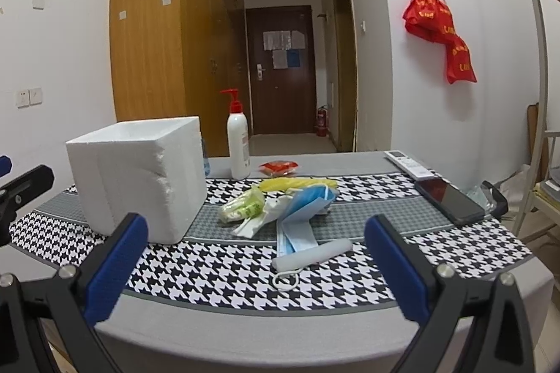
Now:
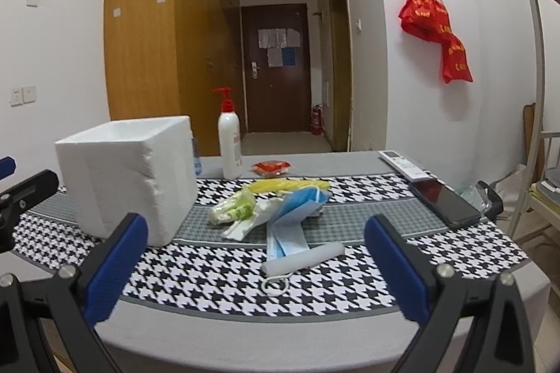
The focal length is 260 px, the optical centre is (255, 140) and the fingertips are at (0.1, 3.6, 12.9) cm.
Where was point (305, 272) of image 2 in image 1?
[314, 268]
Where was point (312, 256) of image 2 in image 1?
[320, 252]
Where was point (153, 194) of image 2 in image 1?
[164, 192]
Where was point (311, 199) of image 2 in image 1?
[320, 197]
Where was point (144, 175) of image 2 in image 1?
[156, 174]
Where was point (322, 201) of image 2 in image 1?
[330, 199]
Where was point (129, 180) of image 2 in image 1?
[140, 178]
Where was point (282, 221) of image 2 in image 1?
[291, 218]
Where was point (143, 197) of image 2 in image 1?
[154, 195]
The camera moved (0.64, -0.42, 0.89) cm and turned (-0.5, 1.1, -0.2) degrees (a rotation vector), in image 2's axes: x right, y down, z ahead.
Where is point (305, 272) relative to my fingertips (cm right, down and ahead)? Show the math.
In image 1: (314, 268)
Lens distortion: too large to triangulate
Estimated depth: about 28.0 cm
Right of the camera: about 5.9 cm
Down from the camera: about 15.9 cm
Offset = (right, down, depth) - fingertips = (5.9, 15.9, 28.0) - (0.1, 3.6, 12.9) = (5.8, 12.3, 15.1) cm
Would closing now pinch that exact spot? no
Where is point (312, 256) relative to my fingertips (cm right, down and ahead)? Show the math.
In image 1: (320, 252)
Lens distortion: too large to triangulate
Estimated depth: about 29.2 cm
Right of the camera: about 6.9 cm
Down from the camera: about 14.2 cm
Offset = (right, down, depth) - fingertips = (6.9, 14.2, 29.2) - (0.1, 3.6, 12.9) = (6.8, 10.6, 16.3) cm
Would closing now pinch that exact spot? no
